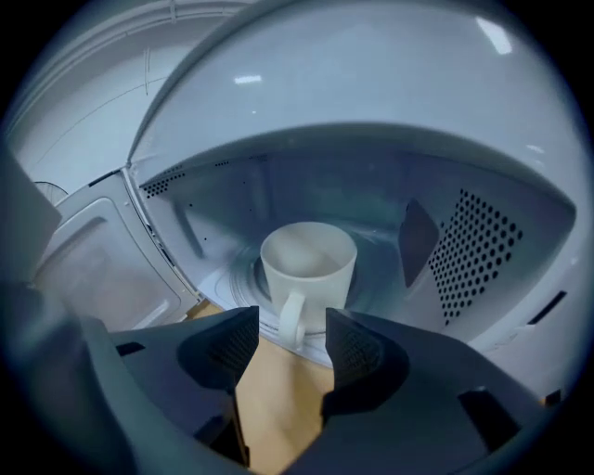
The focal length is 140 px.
What's the distance from my viewpoint to the spot at pixel column 334, row 276? No need to be exact. Tell me briefly. Roughly 9 cm.
Please verify whether the lens is less than 30 cm from the spot at pixel column 339, row 171. Yes or no? Yes.
which of the spot at pixel column 268, row 301 and the spot at pixel column 409, row 292 does the camera see from farther away
Tell me briefly. That would be the spot at pixel column 268, row 301.
If I'm looking through this camera, how far away is the spot at pixel column 237, row 290? No need to be exact. Tell me briefly. Maybe 20 cm.
How do the spot at pixel column 376, row 172 and the spot at pixel column 228, row 230 compare, which is closer to the camera? Tell me briefly. The spot at pixel column 376, row 172 is in front.
What distance is there between the spot at pixel column 237, row 290 and the spot at pixel column 376, row 172? No need to be exact. Tell me briefly. I'd say 31 cm.
what is distance between the spot at pixel column 334, row 276 and the spot at pixel column 268, row 301
No need to be exact. Tell me briefly. Around 13 cm, point to point.
how far between the spot at pixel column 339, row 171 and the spot at pixel column 409, row 292
No need to be exact. Tell me briefly. Roughly 24 cm.
